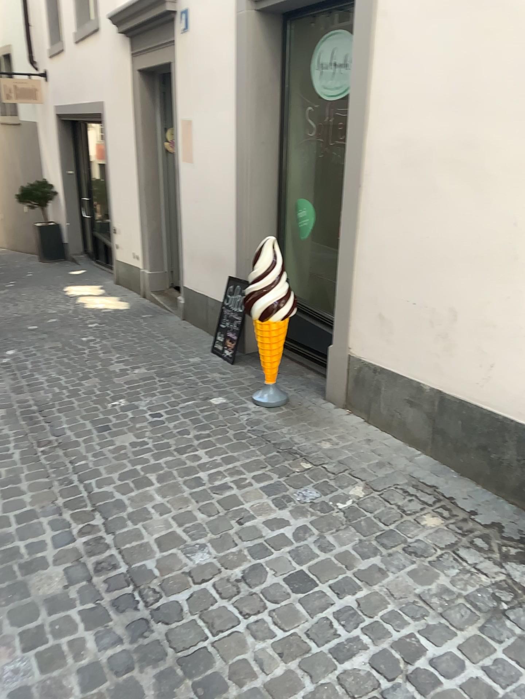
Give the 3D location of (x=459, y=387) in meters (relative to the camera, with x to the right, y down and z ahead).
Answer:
(0.82, 0.17, 2.44)

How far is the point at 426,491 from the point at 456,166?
1.31 meters

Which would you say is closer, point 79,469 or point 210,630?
point 210,630

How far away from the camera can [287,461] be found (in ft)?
8.86

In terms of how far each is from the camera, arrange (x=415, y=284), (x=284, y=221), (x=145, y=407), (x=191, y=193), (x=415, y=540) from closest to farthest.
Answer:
(x=415, y=540) < (x=415, y=284) < (x=145, y=407) < (x=284, y=221) < (x=191, y=193)

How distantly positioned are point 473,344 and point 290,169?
2.26 metres

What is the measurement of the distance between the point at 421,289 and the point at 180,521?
1.41 meters

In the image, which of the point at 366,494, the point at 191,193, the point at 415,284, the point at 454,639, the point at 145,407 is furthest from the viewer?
the point at 191,193

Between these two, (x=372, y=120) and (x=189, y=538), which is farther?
(x=372, y=120)

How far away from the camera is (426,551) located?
6.69 feet

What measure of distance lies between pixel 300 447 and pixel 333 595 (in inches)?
40.0

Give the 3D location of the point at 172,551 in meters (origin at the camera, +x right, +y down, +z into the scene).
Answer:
(-0.33, 0.73, 2.10)

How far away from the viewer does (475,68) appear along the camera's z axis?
2143 millimetres

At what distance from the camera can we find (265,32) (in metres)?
3.70

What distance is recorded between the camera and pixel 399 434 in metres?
2.85

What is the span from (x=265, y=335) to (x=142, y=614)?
5.66ft

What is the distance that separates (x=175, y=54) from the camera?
485cm

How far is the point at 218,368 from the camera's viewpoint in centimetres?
402

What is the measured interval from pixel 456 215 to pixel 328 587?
1.48m

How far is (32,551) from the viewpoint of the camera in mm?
2105

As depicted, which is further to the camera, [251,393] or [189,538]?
[251,393]

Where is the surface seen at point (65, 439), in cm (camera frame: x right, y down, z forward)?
(-102, 47, 300)

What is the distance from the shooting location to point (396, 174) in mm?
2604
